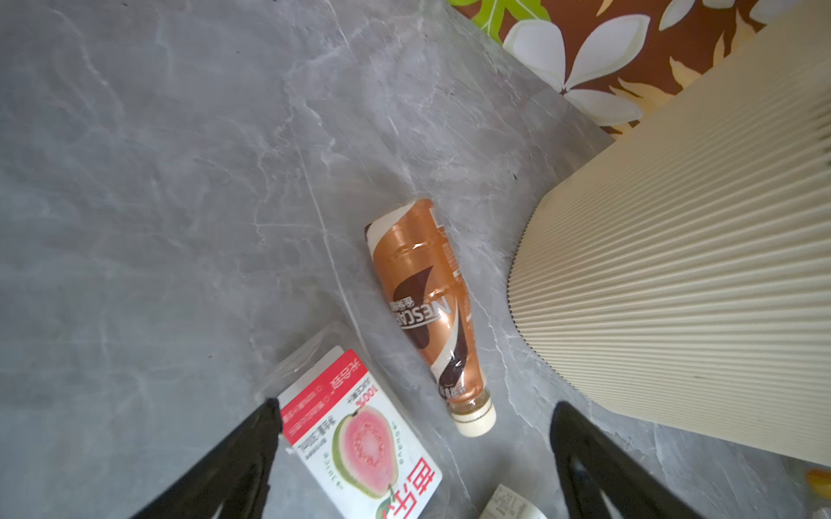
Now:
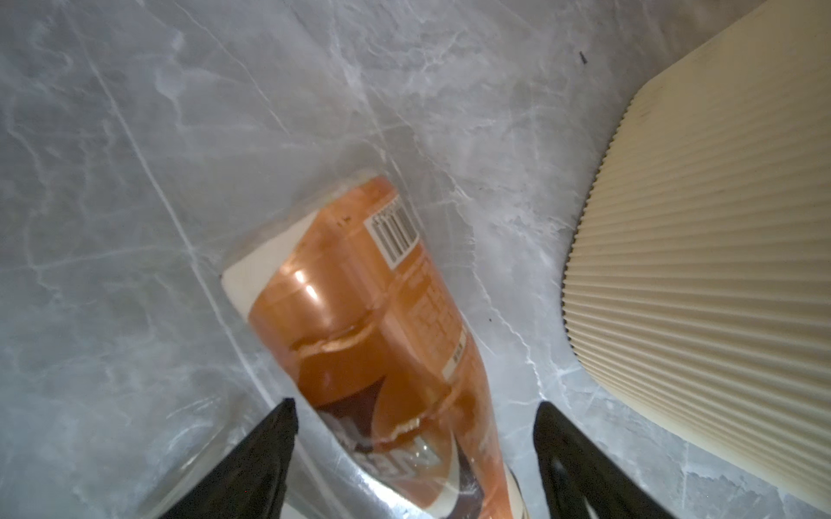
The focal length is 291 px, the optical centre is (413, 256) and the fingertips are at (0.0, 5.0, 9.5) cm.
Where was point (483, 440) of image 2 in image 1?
[468, 317]
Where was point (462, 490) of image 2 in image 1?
[459, 337]
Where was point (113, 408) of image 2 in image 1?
[276, 299]
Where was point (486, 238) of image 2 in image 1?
[466, 254]
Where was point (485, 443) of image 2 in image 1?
[469, 320]
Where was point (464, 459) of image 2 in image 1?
[460, 319]
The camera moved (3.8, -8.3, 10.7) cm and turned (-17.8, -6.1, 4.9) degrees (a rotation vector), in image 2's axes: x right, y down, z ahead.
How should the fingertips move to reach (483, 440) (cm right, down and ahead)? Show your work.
Same point in image 1: (468, 317)
Lens distortion: small
With the camera's turn undone = (468, 317) rotated by (17.8, 6.1, -4.9) degrees = (501, 220)
Disparity in y = 220 - 440 = -220 px
Pixels from centre = 220 - 256 = -36 px
Depth = (focal length * move down - pixels from centre * move ahead) / disparity = (291 * (-8.3) - (-36) * 10.7) / (-220) = (-2415.3 - (-385.2)) / (-220) = -2030.1 / (-220) = 9.2 cm
Right of the camera ≈ 2.2 cm
Down from the camera ≈ 5.5 cm
From the fingertips = (right, down, depth) - fingertips = (2.2, 5.5, 9.2) - (0.0, 5.0, 9.5) = (2.2, 0.5, -0.3) cm
If I closed now, would that point be between the fingertips? maybe
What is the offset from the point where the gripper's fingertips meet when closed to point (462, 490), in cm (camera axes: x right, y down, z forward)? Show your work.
Same point in image 1: (459, 337)
Lens distortion: small
With the camera's turn undone = (459, 337) rotated by (17.8, 6.1, -4.9) degrees = (492, 240)
Disparity in y = 240 - 490 = -250 px
Pixels from centre = 240 - 256 = -16 px
Depth = (focal length * move down - pixels from centre * move ahead) / disparity = (291 * (-8.3) - (-16) * 10.7) / (-250) = (-2415.3 - (-171.2)) / (-250) = -2244.1 / (-250) = 9.0 cm
Right of the camera ≈ 1.5 cm
Down from the camera ≈ 6.8 cm
From the fingertips = (right, down, depth) - fingertips = (1.5, 6.8, 9.0) - (0.0, 5.0, 9.5) = (1.5, 1.8, -0.5) cm
If I closed now, would that point be between the fingertips? maybe
